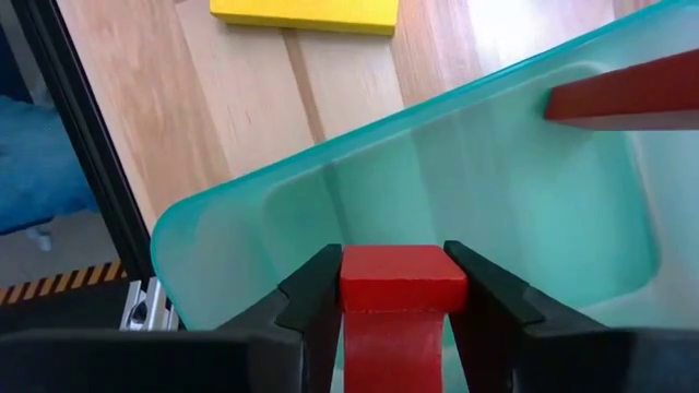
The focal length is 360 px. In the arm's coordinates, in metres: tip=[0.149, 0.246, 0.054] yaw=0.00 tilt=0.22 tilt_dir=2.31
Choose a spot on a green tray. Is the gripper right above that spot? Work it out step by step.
Green tray: at (437, 186)
Where the gripper would land: (389, 257)
Gap right in the image ≈ 0.018 m
Gap up in the image ≈ 0.013 m
Image right, in the arm's axes = (cos(yaw), sin(yaw)) = (cos(0.00), sin(0.00)) = (1.000, 0.000)
Image up, in the arm's axes = (-sin(yaw), cos(yaw)) = (0.000, 1.000)
Move = gap right · image right + gap up · image up = 0.018 · (1.000, 0.000) + 0.013 · (0.000, 1.000) = (0.018, 0.013) m
New position = tip + move = (0.149, 0.246) + (0.018, 0.013) = (0.167, 0.259) m
Distance to move = √(0.018² + 0.013²) = 0.022 m
Lined up (within 0.02 m)? 0.022 ≥ 0.02, so no
